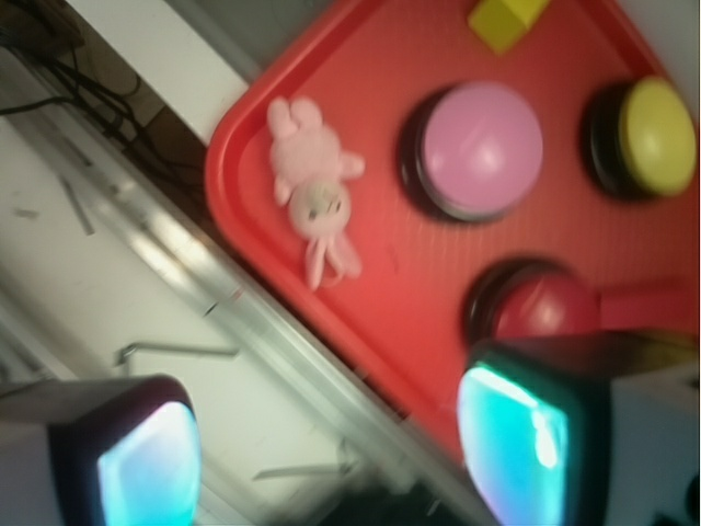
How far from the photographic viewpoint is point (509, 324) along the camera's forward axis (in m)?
0.210

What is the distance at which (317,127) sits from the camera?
0.196 m

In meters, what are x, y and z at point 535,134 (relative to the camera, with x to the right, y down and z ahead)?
(0.114, -0.075, 0.197)

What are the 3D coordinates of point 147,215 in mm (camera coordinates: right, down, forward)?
(-106, -30, 203)

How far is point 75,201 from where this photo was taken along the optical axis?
21.9 cm

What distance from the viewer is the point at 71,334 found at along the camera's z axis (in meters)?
0.228

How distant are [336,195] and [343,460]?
18.4cm

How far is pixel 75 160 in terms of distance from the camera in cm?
19.7

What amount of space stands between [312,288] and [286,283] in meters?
0.016

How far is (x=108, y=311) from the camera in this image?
22.8 cm

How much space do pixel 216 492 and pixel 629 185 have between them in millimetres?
346

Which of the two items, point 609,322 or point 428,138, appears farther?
point 609,322

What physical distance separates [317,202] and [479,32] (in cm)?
15.6

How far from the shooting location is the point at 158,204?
0.663ft

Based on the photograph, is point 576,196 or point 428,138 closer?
point 428,138

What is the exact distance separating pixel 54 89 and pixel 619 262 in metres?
0.386

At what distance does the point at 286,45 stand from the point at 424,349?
21.3 cm

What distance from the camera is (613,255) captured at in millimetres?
244

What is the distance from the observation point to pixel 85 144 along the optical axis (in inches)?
7.71

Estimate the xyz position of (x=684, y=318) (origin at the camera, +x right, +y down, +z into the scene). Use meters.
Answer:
(0.262, 0.037, 0.243)
